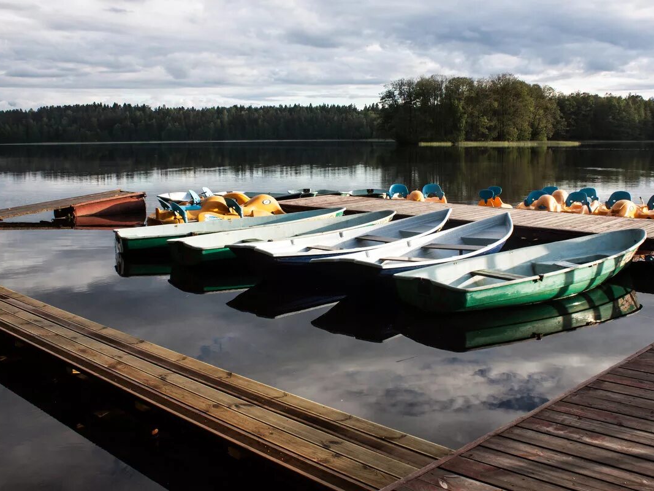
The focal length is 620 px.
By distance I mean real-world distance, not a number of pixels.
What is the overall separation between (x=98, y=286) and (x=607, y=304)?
28.1ft

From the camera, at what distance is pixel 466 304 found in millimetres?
8234

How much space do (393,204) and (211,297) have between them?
7617mm

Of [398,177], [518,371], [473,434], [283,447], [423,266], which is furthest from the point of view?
[398,177]

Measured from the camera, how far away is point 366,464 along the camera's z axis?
4132 millimetres

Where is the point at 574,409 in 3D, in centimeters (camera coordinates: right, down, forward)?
(184, 121, 459)

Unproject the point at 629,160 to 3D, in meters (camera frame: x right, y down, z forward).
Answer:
(26.33, -7.40, 53.71)

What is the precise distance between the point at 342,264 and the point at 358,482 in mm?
5474

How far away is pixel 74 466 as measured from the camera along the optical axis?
506 cm

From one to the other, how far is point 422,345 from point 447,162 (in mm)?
44112

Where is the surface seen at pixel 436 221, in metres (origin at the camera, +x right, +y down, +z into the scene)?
(2.27, -0.50, 12.92)

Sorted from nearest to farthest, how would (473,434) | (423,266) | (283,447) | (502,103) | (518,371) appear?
1. (283,447)
2. (473,434)
3. (518,371)
4. (423,266)
5. (502,103)

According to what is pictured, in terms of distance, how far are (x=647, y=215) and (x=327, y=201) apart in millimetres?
8272

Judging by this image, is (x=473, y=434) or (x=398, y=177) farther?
(x=398, y=177)

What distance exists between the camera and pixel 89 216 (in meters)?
21.9

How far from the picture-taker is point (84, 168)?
51.4m

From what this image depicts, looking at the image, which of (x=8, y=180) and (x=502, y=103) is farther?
(x=502, y=103)

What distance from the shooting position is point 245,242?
1165 cm

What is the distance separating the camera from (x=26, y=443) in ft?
17.8

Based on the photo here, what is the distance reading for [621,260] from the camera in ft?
32.7

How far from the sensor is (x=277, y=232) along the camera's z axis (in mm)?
12572

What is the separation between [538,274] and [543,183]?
85.5 ft

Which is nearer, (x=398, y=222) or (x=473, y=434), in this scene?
(x=473, y=434)
